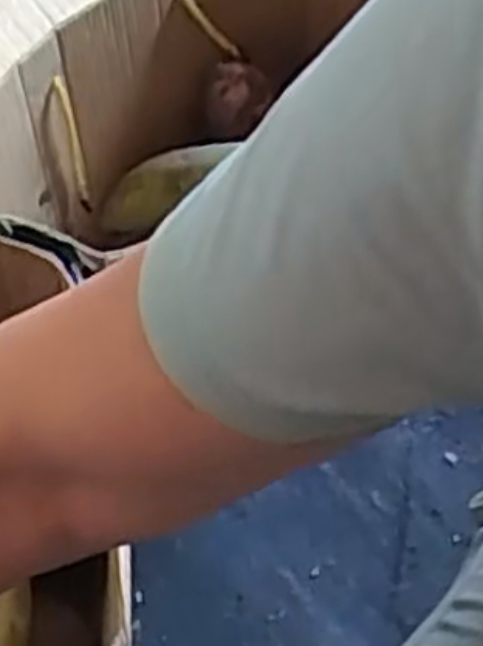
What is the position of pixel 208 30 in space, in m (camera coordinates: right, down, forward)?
(-0.026, -0.216, 0.859)

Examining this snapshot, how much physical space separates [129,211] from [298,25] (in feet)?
0.617

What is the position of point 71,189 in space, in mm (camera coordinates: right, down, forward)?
(-127, -99, 851)

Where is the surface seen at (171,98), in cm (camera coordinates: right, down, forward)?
(-5.4, -16.9, 87.1)

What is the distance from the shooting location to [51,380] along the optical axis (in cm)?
34.1

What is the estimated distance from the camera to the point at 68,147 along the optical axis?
82.4 centimetres

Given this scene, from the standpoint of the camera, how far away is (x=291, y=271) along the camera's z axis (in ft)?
0.889

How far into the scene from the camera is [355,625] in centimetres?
81.2

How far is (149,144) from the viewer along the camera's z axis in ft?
2.883

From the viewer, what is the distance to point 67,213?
0.875 m

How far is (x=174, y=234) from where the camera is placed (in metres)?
0.306

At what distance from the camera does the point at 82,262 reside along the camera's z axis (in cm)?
66.7

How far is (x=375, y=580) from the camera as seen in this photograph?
0.824 m

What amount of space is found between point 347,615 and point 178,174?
1.116ft
